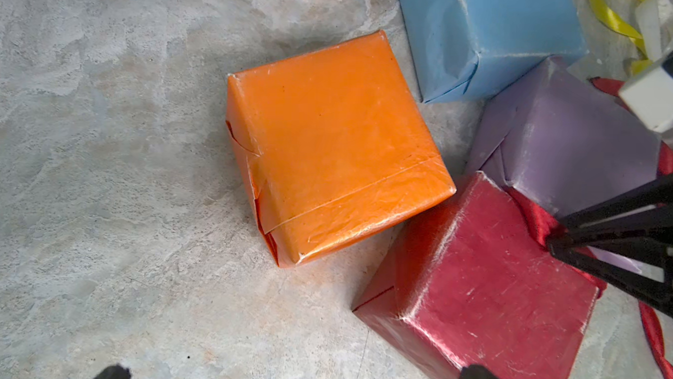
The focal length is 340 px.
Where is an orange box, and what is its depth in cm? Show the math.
Pixel: (337, 156)
Edge pixels: (294, 57), (368, 235)
Apparent span = √((368 - 294)² + (235 - 57)²) = 193 px
Real span ≈ 13.0 cm
Depth = focal length × real span / apparent span = 340 × 13.0 / 193 = 22.9 cm
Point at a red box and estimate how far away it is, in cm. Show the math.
Pixel: (467, 298)
Edge pixels: (431, 378), (540, 247)
Apparent span = √((540 - 431)² + (378 - 247)²) = 170 px
Real span ≈ 12.5 cm
Depth = focal length × real span / apparent span = 340 × 12.5 / 170 = 25.0 cm
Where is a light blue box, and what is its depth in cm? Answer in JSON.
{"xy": [487, 6], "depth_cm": 30.0}
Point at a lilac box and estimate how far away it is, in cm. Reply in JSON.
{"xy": [561, 145], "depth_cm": 28.2}
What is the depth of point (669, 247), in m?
0.192
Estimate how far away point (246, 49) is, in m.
0.329
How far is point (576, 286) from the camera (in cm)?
25.6
